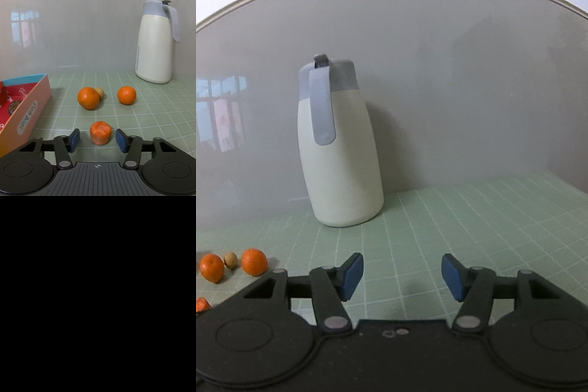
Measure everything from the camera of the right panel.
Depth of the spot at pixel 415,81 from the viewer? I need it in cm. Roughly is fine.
around 40 cm
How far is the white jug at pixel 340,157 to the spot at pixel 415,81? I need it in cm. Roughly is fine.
around 23 cm
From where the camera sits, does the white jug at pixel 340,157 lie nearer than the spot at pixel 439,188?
yes
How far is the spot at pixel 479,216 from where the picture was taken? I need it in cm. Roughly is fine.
around 33 cm
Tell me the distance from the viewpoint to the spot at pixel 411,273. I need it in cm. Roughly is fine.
around 24 cm
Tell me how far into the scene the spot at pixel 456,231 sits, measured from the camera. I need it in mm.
around 303 mm
